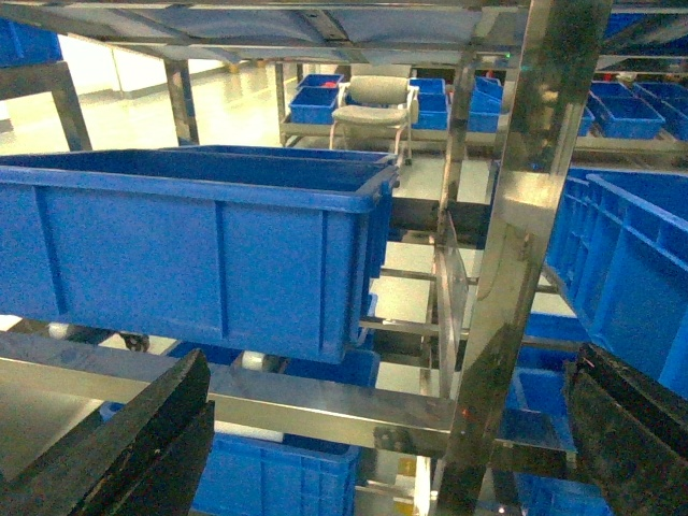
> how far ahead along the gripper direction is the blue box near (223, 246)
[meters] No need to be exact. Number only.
0.29
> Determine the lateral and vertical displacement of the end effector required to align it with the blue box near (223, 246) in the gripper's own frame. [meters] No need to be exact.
left by 0.13, down by 0.12
